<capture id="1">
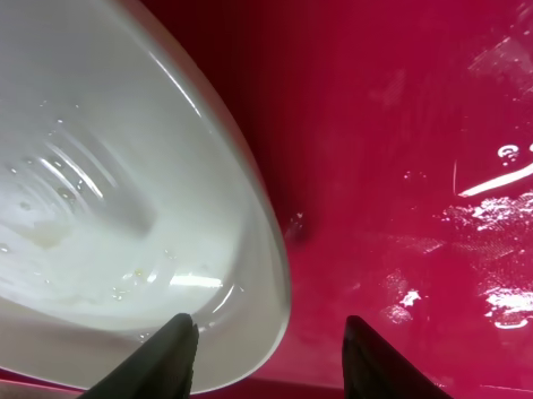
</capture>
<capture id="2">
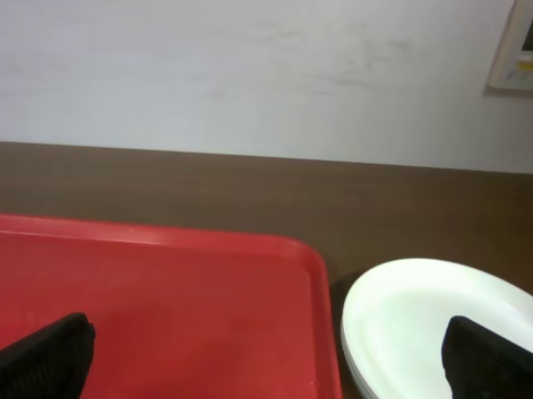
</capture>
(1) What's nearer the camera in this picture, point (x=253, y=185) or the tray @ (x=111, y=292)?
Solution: the tray @ (x=111, y=292)
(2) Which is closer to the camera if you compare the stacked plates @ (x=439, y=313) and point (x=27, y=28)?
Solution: the stacked plates @ (x=439, y=313)
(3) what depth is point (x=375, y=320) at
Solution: about 0.310 metres
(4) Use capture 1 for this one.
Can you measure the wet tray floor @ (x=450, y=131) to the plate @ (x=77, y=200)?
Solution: about 0.100 metres
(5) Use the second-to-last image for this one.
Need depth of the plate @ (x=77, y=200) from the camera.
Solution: about 0.106 metres
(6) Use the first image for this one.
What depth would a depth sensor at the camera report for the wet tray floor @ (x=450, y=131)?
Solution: about 0.078 metres
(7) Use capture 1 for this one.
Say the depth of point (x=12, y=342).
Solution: about 0.165 metres
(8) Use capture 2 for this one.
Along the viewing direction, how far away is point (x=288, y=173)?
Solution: about 0.582 metres
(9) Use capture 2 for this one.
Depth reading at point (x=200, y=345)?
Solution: about 0.290 metres
